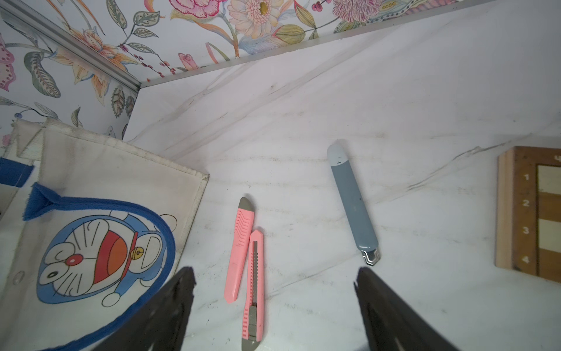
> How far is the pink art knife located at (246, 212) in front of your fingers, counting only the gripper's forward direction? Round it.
21 cm
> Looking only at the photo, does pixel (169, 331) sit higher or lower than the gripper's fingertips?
lower
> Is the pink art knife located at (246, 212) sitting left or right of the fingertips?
left
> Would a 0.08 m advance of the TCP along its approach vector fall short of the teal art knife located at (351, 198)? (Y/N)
Y
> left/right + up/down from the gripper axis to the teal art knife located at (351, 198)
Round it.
right 11 cm, then down 7 cm
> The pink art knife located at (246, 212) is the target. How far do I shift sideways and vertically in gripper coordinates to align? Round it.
left 5 cm, then down 13 cm
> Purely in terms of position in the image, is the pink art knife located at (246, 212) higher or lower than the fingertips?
higher
